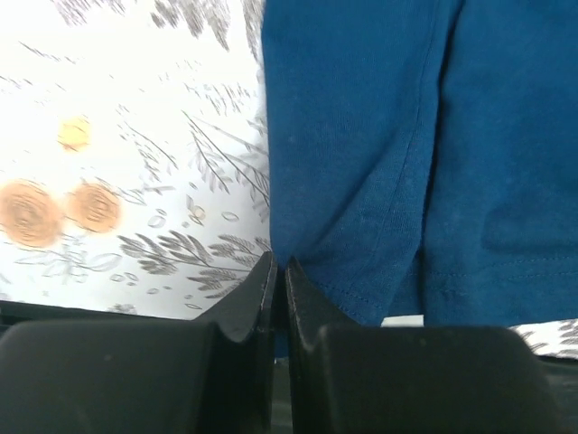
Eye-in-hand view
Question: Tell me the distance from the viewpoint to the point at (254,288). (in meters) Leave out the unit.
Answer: 0.103

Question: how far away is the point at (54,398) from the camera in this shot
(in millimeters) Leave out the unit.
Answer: 29

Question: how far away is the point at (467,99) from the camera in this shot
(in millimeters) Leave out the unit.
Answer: 148

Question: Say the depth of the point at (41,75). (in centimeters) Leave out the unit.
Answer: 17.0

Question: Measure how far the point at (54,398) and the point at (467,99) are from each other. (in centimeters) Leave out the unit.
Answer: 16.7

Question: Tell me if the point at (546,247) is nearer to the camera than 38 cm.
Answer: Yes.

